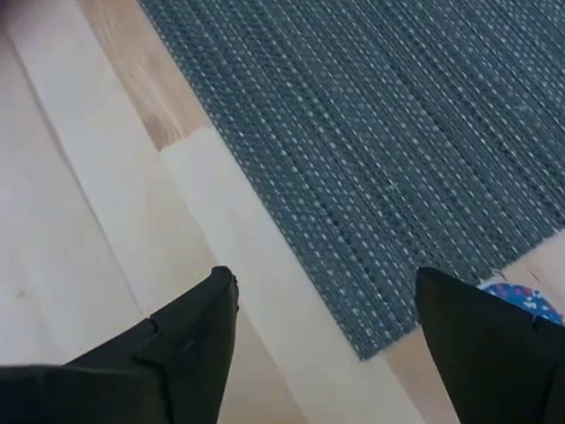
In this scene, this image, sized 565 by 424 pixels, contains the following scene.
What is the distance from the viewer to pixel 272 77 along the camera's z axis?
0.21 m

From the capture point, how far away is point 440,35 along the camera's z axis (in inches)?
8.20

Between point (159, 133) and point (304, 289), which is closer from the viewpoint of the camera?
point (304, 289)

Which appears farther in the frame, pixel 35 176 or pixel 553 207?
pixel 35 176

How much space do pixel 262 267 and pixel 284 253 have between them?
0.01m

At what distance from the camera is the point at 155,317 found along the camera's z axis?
0.251 feet

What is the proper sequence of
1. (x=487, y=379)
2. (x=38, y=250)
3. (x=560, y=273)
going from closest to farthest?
(x=487, y=379)
(x=560, y=273)
(x=38, y=250)

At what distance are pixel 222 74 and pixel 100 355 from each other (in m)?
0.18

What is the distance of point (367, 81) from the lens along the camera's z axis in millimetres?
206

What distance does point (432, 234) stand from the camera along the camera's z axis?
18.4 cm

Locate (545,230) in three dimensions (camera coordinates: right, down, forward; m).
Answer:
(0.123, 0.008, 0.179)

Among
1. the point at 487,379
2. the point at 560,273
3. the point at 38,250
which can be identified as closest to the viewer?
the point at 487,379

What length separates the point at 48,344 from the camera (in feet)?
0.62

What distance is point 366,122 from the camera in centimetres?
20.0

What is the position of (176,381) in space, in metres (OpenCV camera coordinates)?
(-0.017, 0.028, 0.064)

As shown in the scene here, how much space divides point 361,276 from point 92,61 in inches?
7.51

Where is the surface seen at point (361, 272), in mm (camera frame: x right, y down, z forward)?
(37, 28, 183)

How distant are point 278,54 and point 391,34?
63 millimetres

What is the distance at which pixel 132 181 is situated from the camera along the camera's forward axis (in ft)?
0.67

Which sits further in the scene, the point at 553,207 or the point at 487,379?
the point at 553,207

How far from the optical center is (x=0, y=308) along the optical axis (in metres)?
0.20

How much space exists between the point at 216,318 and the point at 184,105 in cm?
15.7

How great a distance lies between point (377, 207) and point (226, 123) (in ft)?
0.29
